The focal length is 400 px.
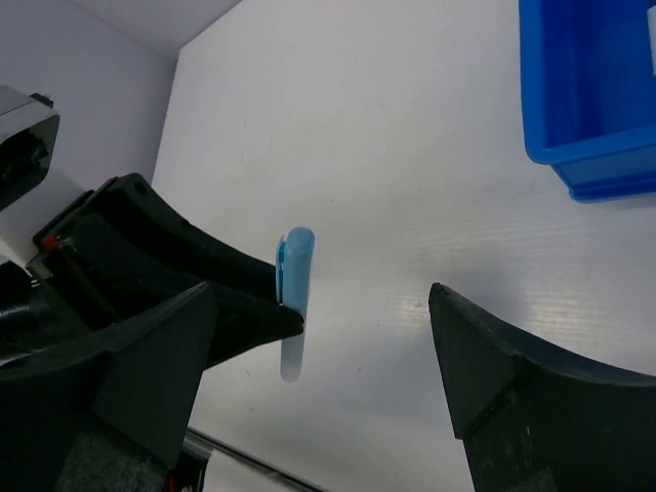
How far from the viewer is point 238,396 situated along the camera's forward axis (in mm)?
464

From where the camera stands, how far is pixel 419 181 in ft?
1.199

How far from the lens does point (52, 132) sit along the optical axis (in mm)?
184

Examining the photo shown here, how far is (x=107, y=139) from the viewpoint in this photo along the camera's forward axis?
2.610ft

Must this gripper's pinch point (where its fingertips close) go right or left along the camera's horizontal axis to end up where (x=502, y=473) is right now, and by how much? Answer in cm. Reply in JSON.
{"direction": "right", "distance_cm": 4.1}

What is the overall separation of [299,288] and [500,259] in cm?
17.0

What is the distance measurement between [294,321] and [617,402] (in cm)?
17.8

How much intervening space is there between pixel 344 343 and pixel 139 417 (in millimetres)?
295

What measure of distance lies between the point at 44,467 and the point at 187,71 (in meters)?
0.855

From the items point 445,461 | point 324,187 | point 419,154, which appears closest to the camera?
point 445,461

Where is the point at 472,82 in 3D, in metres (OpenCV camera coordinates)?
(0.119, -0.141, 0.352)

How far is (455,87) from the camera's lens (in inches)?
14.28

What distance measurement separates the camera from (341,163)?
43.8 cm

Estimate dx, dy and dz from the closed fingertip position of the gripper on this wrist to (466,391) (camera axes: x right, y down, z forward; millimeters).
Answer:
(41, 21, -42)

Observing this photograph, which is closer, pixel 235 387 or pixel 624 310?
pixel 624 310

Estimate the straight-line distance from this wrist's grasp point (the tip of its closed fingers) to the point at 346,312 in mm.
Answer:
242

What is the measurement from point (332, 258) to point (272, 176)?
164mm

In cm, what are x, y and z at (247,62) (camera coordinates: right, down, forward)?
(-14.2, -28.7, 63.4)

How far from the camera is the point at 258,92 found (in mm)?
587

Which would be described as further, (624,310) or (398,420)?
(398,420)

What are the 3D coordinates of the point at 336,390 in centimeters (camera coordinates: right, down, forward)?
(0.0, 13.7, 37.4)

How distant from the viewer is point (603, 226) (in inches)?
10.28

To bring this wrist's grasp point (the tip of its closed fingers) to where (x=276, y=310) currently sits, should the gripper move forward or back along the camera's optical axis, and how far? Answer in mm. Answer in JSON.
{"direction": "forward", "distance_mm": 65}

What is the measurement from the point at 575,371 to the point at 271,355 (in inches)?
15.85

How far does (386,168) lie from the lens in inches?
15.52

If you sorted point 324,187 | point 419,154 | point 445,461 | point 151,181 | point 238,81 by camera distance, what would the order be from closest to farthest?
point 445,461 → point 419,154 → point 324,187 → point 238,81 → point 151,181
